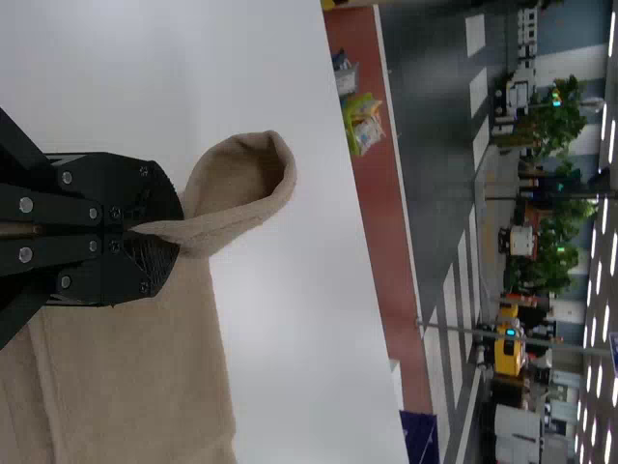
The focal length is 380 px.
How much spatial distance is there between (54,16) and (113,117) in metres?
0.07

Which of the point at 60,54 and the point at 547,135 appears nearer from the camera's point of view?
the point at 60,54

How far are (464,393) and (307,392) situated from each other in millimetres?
6489

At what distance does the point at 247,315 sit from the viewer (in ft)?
1.38

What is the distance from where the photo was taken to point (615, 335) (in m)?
3.06

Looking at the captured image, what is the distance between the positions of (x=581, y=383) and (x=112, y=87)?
1064.6 cm

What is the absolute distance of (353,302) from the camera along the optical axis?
63.8 centimetres

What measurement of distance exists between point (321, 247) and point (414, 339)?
348.6 cm

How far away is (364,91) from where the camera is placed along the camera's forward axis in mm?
2591

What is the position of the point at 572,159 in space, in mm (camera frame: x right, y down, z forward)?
(6139, -1613, 8739)

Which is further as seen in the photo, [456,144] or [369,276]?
[456,144]

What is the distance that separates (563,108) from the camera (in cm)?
735.7

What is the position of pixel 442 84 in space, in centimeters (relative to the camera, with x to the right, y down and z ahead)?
(153.9, -164.5, 431.9)

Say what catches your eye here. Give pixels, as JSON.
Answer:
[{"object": "towel", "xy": [146, 367]}]

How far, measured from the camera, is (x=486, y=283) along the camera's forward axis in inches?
281.49

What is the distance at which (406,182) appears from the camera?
132.85 inches

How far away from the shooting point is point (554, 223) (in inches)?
358.78

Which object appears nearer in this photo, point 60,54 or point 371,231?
point 60,54
